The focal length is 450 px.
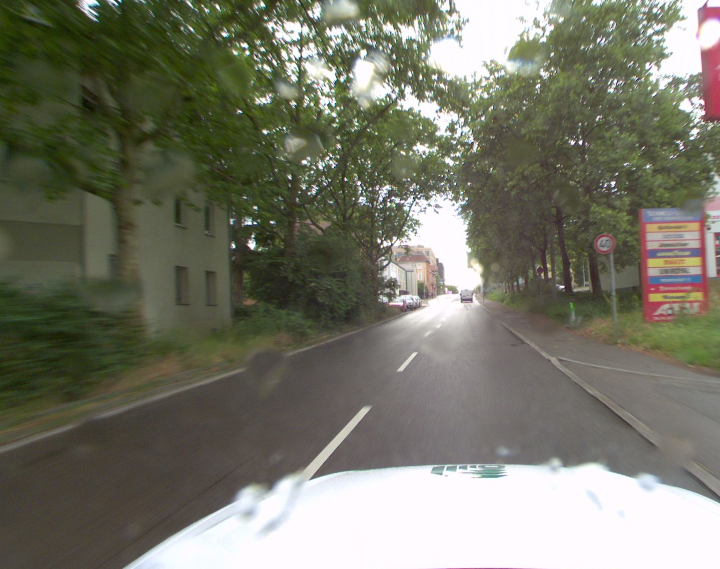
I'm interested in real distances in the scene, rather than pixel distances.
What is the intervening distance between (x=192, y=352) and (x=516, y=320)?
697 inches

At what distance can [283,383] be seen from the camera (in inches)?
340

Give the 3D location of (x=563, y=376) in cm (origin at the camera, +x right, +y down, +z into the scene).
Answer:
(371, 166, 766)

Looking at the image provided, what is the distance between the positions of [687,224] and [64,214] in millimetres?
18024

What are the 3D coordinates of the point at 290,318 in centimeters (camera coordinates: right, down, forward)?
(-197, 105, 1491)

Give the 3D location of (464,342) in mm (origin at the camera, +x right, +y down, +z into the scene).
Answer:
(3457, 1835, 14305)

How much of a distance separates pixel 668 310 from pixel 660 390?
7592 mm

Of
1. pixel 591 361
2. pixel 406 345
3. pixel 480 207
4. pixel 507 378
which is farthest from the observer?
pixel 480 207

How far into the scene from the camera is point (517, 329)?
1754cm

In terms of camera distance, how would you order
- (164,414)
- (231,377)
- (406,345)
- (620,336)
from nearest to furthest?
1. (164,414)
2. (231,377)
3. (620,336)
4. (406,345)

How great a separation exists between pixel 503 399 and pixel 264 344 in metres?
7.91

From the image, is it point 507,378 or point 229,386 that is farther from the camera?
point 229,386

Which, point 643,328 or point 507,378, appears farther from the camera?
point 643,328

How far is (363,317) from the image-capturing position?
81.1ft

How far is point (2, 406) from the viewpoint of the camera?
6.23m

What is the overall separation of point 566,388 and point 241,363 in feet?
22.8

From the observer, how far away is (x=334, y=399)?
684 centimetres

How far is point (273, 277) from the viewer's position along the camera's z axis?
58.4ft

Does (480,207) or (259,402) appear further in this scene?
(480,207)

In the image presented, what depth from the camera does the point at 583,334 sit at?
13.5 meters

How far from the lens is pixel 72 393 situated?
288 inches

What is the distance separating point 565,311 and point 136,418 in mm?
16768

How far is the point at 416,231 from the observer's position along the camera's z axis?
132 feet
